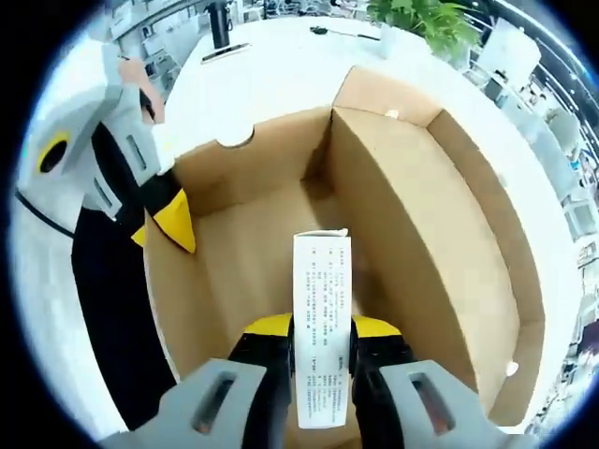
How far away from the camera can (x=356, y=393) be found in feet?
0.205

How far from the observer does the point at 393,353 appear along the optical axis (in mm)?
66

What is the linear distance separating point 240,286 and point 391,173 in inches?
6.04

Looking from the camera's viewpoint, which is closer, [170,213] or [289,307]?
[170,213]

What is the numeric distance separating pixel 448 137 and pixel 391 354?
238 mm

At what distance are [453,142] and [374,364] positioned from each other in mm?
241

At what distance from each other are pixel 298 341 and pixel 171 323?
0.082 meters

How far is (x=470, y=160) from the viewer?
164 millimetres

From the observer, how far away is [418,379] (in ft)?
0.162

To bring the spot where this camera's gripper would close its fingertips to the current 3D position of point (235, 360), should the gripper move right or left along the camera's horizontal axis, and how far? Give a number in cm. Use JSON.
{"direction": "left", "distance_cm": 4.1}

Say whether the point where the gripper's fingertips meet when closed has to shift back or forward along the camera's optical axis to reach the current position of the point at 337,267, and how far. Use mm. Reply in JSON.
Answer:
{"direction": "back", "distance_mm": 35}

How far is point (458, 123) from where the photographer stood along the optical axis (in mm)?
163

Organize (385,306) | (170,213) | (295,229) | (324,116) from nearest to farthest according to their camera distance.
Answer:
(170,213), (324,116), (385,306), (295,229)

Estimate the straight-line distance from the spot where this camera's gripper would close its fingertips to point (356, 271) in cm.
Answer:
5.9

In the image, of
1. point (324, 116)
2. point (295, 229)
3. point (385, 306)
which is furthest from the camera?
point (295, 229)

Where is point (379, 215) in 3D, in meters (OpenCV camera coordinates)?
(0.047, -0.010, 0.136)

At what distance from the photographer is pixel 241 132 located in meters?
0.122

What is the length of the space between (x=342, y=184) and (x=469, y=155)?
0.525 ft

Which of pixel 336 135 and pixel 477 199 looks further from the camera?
pixel 477 199

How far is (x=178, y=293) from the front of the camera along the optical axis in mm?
112

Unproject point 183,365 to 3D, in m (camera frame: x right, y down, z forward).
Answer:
(-0.079, 0.083, 0.079)

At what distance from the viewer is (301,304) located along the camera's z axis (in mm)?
89

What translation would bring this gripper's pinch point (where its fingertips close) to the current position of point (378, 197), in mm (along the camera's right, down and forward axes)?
(33, -77, 2)

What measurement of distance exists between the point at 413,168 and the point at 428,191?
0.021m

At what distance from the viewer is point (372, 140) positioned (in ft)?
0.419

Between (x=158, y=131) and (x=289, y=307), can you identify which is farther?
(x=289, y=307)

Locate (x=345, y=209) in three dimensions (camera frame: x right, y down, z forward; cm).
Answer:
(3.0, -1.9, 18.3)
